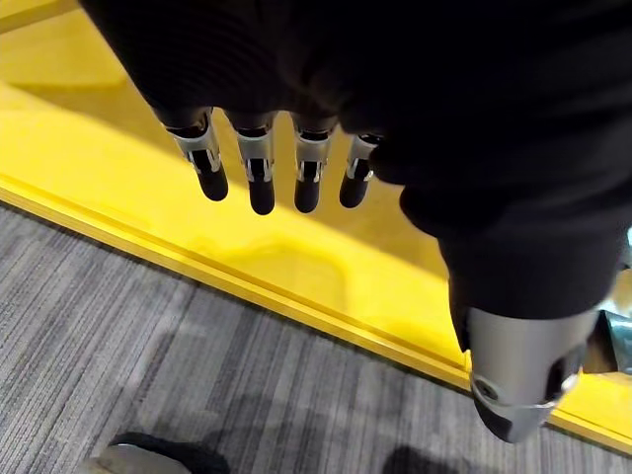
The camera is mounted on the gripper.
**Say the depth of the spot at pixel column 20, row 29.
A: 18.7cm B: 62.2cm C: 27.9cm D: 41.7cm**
D

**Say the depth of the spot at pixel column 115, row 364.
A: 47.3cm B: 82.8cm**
A

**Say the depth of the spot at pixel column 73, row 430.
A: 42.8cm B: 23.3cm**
A

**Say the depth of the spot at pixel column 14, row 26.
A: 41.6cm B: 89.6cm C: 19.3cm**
A

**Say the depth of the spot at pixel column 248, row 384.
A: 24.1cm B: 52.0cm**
B

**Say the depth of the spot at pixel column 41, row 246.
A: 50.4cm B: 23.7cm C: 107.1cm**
A

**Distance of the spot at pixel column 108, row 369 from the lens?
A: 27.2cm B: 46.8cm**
B

